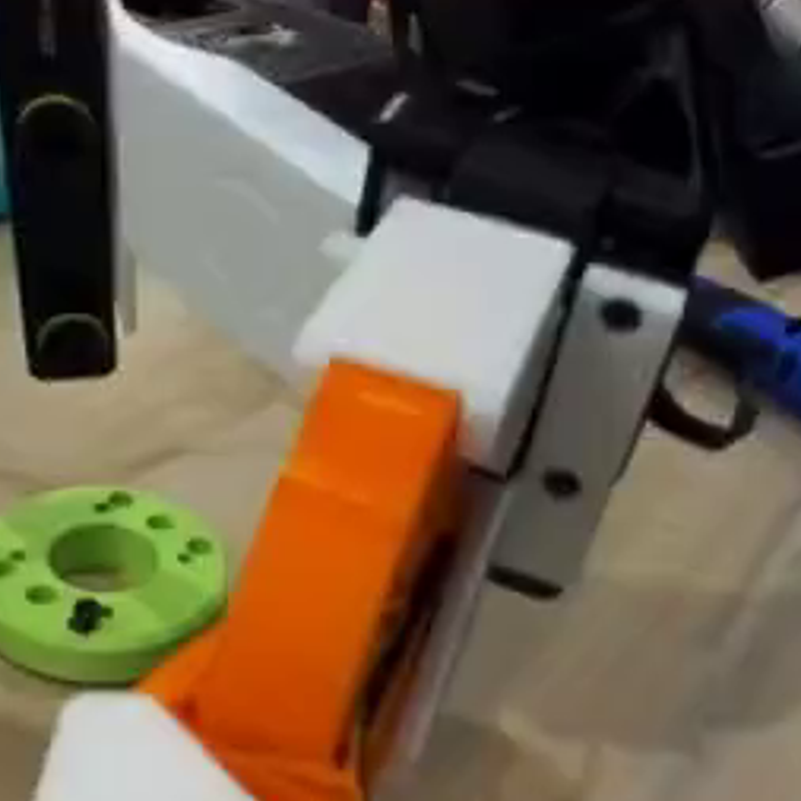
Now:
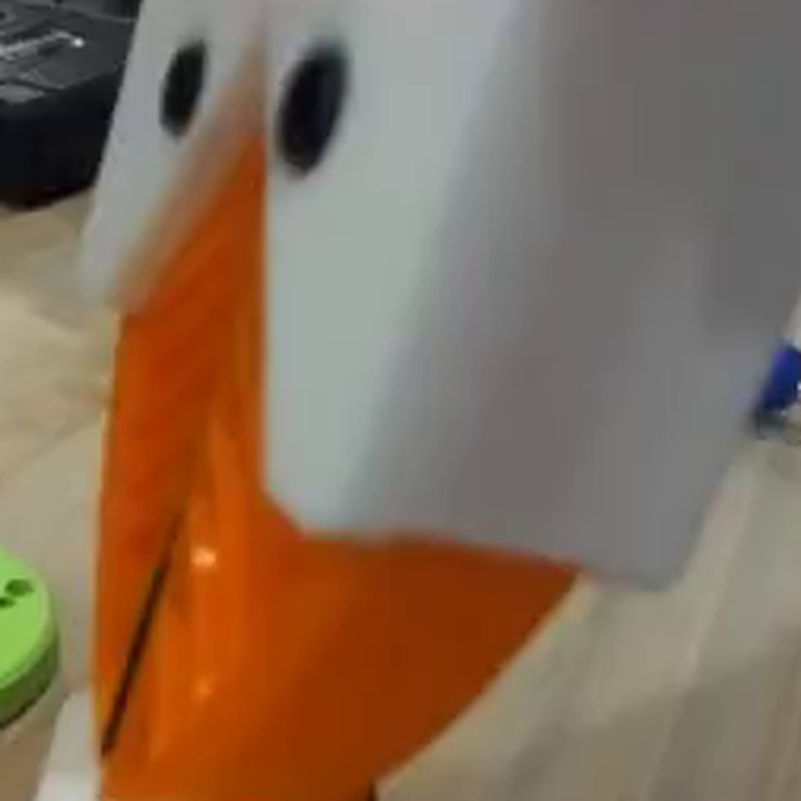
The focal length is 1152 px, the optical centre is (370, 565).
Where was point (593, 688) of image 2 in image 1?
[741, 728]
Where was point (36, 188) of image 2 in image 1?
hidden
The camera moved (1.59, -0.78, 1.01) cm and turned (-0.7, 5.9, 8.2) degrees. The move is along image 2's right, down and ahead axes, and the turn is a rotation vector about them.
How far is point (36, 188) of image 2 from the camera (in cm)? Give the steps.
In image 1: hidden, so can't triangulate
Estimated depth ≈ 69.4 cm
